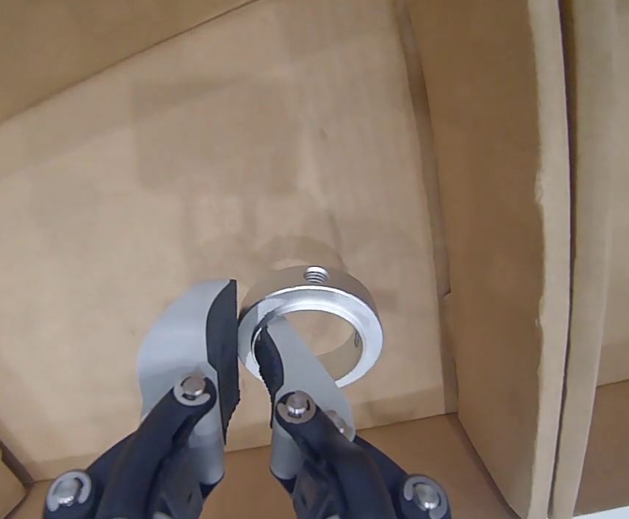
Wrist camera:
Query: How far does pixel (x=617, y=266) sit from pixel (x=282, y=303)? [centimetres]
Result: 15.8 cm
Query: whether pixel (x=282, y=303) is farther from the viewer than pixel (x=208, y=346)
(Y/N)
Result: Y
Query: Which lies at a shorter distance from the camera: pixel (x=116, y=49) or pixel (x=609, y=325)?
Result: pixel (x=116, y=49)
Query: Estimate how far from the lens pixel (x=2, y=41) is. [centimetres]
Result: 9.9 cm
